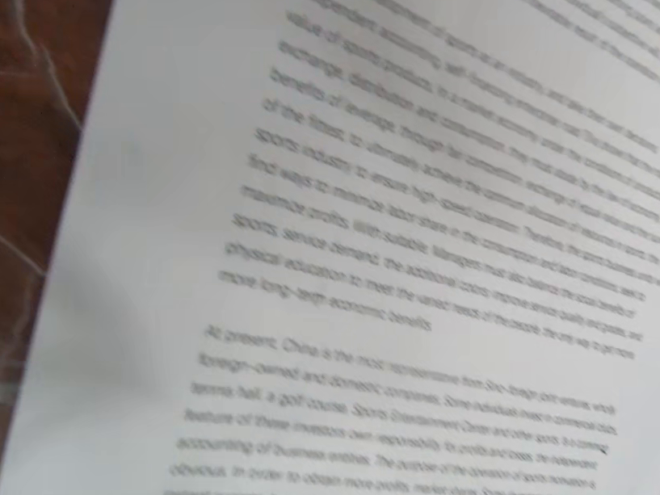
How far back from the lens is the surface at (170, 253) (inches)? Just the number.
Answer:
5.0
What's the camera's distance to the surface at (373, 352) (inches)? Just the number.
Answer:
5.7
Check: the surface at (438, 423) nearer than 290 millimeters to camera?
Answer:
yes
